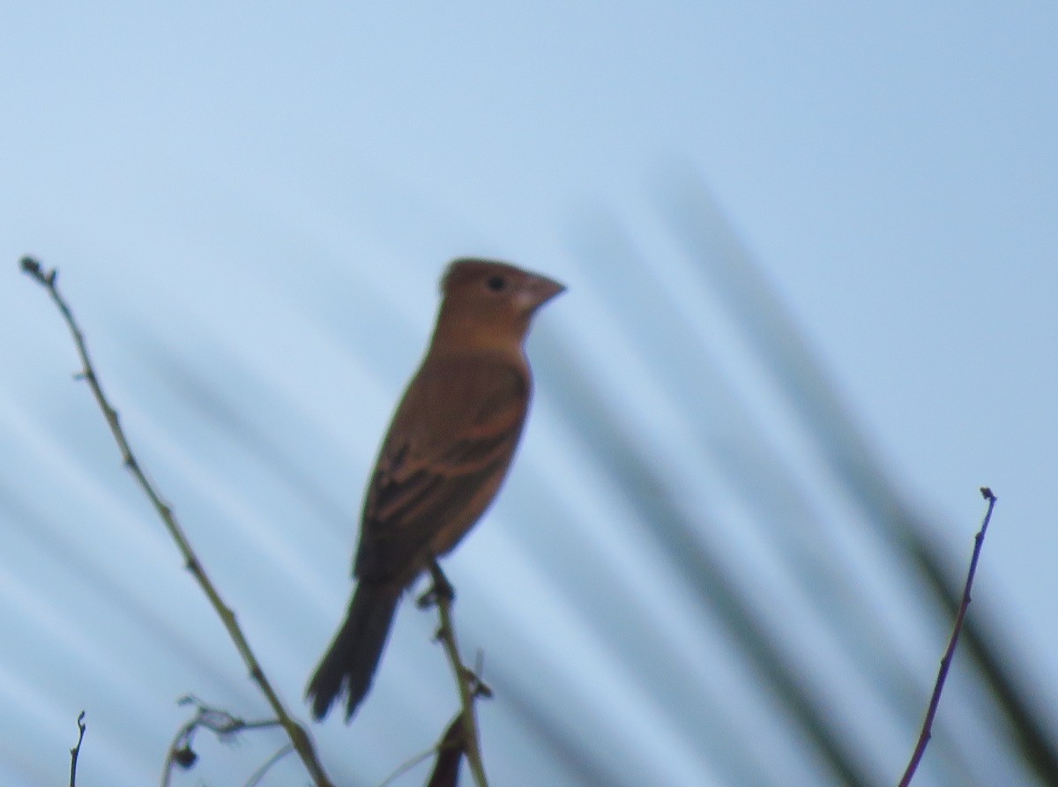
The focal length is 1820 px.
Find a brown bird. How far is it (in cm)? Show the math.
Pixel: (435, 459)
Edges: (322, 716), (515, 269)
Span in the image = √((515 - 322)² + (716 - 269)²) = 487 px
Physical span ≈ 14.5 cm
Distance = focal length × physical span / span in the image = 1820 × 14.5 / 487 = 54.2 cm
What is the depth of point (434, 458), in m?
0.54
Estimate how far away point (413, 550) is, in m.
0.50
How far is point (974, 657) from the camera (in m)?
0.28
